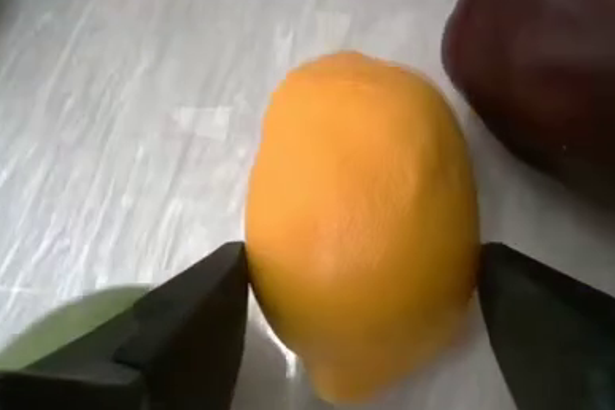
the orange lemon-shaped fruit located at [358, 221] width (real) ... 5 centimetres.
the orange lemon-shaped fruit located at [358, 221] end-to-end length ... 7 centimetres.
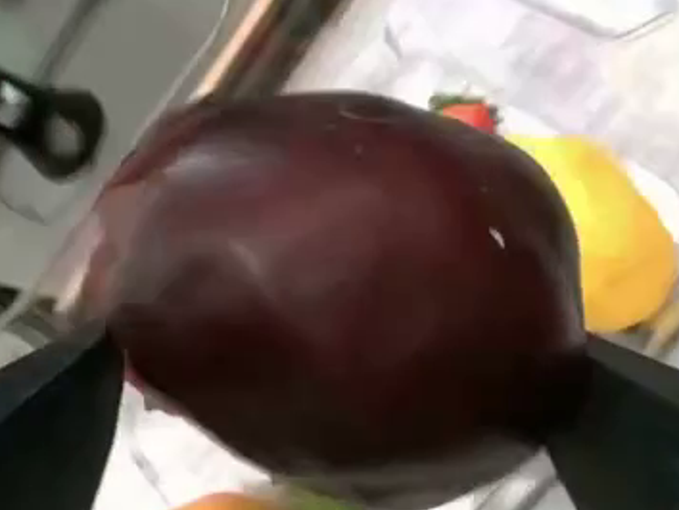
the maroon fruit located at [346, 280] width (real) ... 8 centimetres.
